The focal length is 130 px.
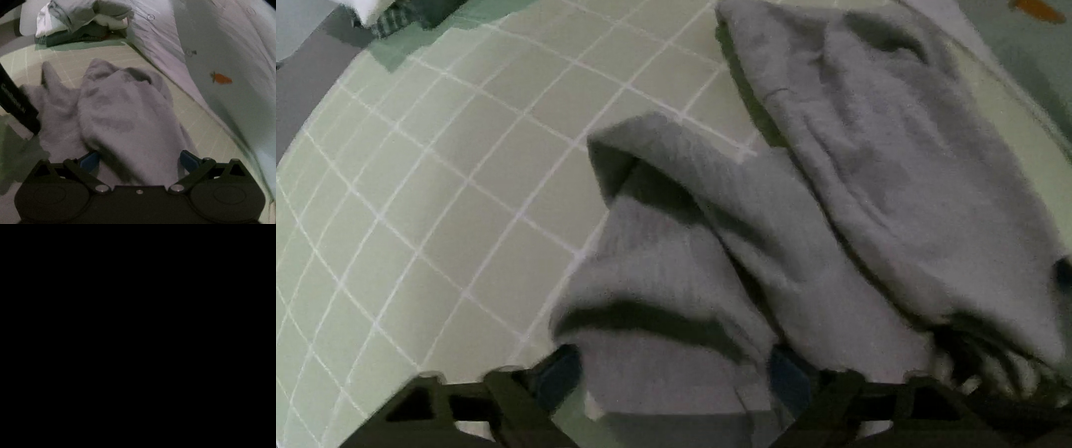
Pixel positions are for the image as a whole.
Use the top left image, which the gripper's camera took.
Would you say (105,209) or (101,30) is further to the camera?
(101,30)

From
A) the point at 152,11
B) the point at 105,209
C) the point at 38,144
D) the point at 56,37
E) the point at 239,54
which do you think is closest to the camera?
the point at 105,209

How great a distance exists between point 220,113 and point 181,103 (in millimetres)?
133

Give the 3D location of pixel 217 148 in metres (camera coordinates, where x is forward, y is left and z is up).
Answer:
(0.226, -0.158, -0.059)

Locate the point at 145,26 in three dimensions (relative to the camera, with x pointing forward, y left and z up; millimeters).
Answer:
(351, -14, 313)

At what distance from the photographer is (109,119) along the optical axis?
0.454 feet

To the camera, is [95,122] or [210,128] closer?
[95,122]

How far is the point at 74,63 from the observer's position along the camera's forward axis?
10.09 inches

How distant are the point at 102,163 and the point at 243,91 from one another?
0.335m

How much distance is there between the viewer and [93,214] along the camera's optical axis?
3.7cm

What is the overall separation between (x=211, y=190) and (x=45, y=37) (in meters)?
0.464

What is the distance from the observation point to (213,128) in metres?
0.269

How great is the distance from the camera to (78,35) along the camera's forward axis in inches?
12.46

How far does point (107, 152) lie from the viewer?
12.1 cm

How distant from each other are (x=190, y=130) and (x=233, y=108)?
16.7 centimetres

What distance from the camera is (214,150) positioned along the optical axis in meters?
0.219

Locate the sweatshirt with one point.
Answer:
(124,113)

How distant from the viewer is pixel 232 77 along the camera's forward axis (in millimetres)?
247
